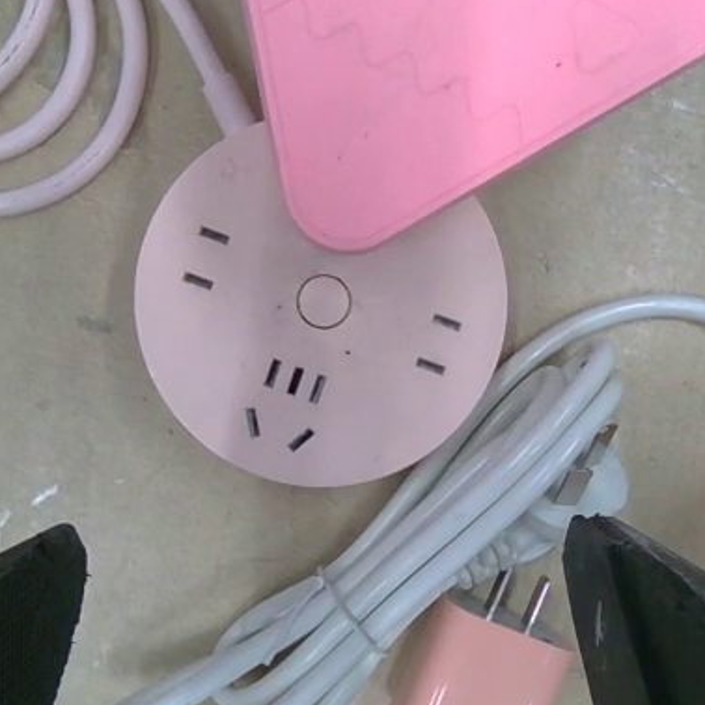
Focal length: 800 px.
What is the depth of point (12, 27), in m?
0.231
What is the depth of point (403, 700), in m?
0.230
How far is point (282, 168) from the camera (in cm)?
16.2
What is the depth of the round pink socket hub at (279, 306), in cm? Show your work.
True size ≈ 9.8 cm
Endpoints: (140, 257), (488, 381)
Apparent size = √((488 - 140)² + (381 - 257)²) = 369 px
Depth = focal length · true size / apparent size = 800 · 9.8 / 369 = 21.2 cm
